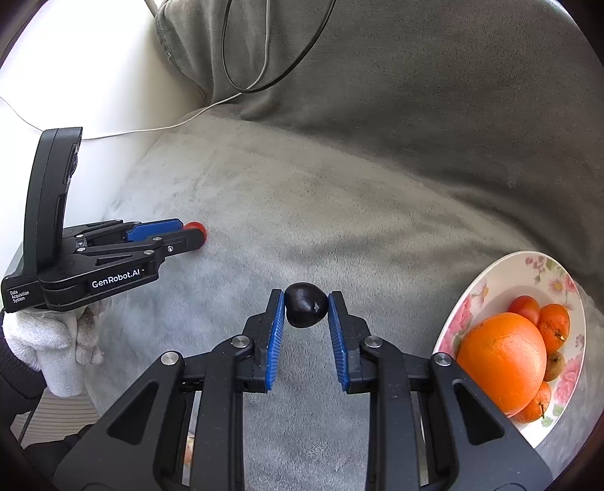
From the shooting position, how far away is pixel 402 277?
16.1 centimetres

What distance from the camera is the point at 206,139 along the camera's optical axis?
0.268 metres

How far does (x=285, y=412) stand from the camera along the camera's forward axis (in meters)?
0.139

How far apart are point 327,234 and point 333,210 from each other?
0.022 m

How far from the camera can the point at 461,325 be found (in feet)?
0.387

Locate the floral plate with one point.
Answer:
[529,264]

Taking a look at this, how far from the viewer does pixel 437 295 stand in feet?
0.486

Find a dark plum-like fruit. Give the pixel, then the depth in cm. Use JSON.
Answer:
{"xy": [305, 310], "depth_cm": 11.3}

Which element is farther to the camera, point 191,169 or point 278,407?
point 191,169

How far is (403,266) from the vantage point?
164mm

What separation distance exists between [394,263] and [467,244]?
0.065m

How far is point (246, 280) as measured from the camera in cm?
18.6

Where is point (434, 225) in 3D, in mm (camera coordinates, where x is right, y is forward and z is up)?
(107, 167, 10)

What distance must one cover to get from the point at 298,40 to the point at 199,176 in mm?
181

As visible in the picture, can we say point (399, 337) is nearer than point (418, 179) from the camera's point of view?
Yes

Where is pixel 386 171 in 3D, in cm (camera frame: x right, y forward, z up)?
(7.6, 19.7, 6.1)

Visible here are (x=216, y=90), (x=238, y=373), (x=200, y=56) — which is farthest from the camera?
(x=216, y=90)

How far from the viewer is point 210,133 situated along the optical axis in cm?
27.0

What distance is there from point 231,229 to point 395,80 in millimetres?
193
